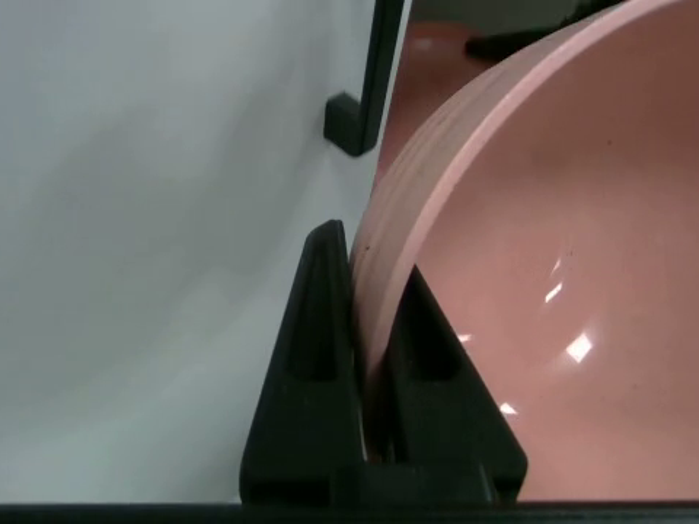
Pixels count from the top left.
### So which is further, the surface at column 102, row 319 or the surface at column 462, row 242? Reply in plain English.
I think the surface at column 102, row 319.

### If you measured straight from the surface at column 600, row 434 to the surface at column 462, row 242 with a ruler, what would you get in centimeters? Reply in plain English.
Close to 7.4 cm.

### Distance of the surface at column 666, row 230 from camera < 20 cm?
yep

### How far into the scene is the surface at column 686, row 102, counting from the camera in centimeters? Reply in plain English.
Approximately 12.5 cm.

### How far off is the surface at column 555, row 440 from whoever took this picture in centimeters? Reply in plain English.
Maybe 14.9 cm.

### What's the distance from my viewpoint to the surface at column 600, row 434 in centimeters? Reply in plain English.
15.0 cm, roughly.

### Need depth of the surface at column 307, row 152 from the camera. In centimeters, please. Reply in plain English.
It's about 17.9 cm away.

